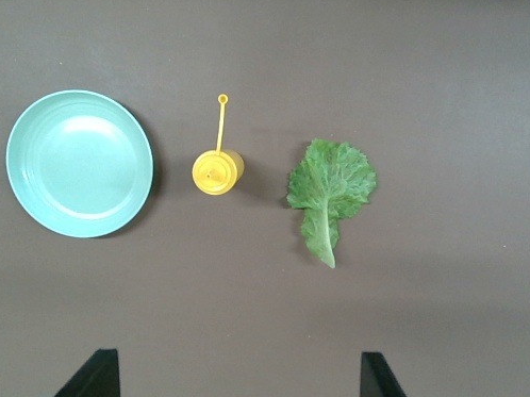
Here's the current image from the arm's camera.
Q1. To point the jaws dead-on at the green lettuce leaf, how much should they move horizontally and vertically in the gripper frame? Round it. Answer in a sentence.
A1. 10cm right and 5cm up should do it.

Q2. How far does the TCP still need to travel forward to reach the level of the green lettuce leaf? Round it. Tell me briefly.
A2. Something like 41cm.

